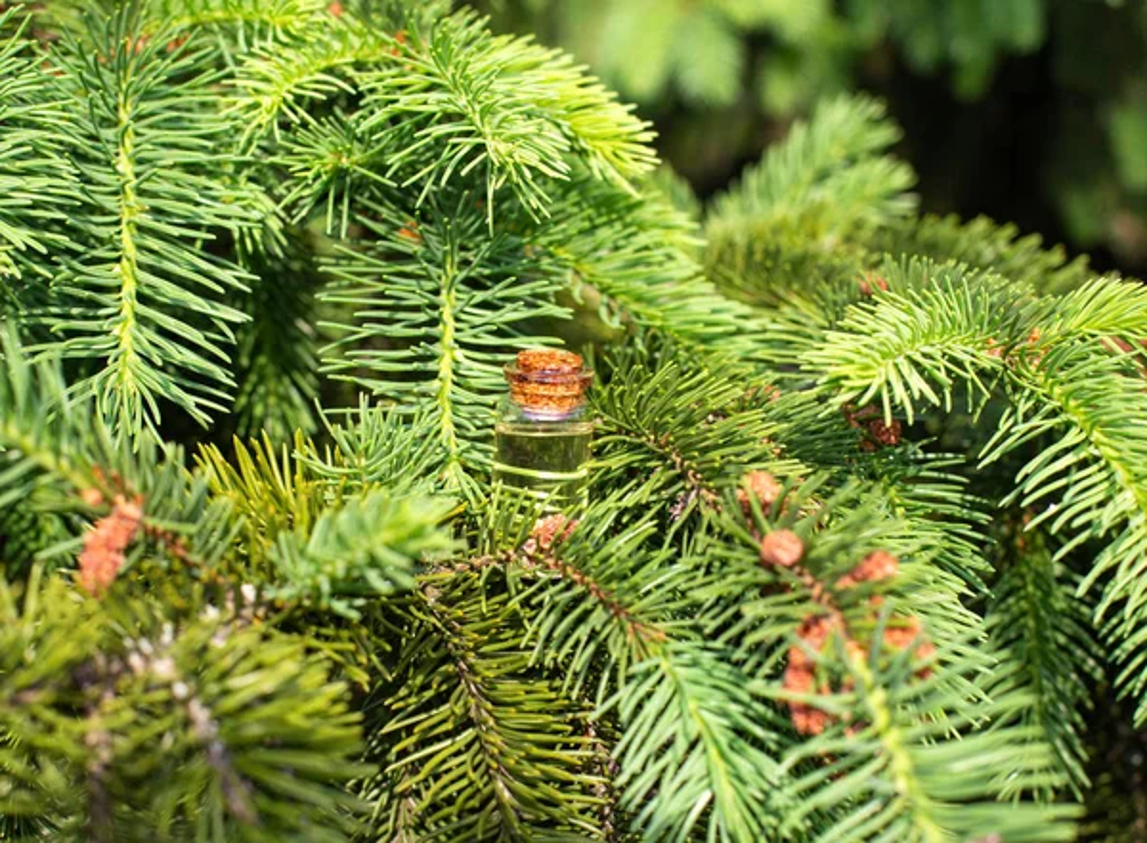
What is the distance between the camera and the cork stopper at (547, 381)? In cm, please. 33.2 centimetres
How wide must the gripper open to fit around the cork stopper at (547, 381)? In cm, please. 1.6 centimetres
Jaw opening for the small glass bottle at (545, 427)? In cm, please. 2.2 centimetres
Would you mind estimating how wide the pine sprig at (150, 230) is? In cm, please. 4.2 centimetres
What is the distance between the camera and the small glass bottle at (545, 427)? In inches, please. 13.1 inches
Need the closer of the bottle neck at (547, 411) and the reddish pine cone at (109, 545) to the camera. The reddish pine cone
